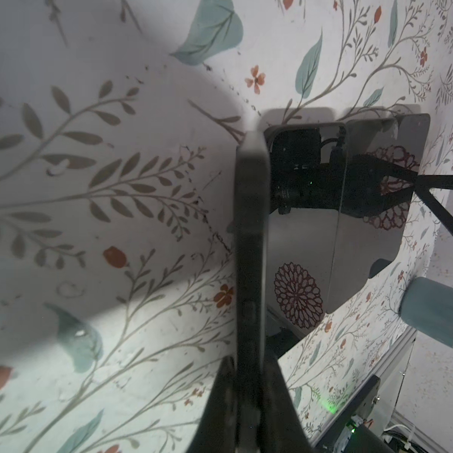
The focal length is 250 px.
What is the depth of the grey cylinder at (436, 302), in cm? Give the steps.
True span ≈ 7.3 cm
Opposite edges: (424, 333), (444, 284)
Span in the image = √((444 − 424)² + (333 − 284)²) = 53 px
Depth = focal length × true span ÷ span in the image = 250 × 7.3 ÷ 53 = 34.4 cm
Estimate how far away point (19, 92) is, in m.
0.069
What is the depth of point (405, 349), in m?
0.503
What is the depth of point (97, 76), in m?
0.079
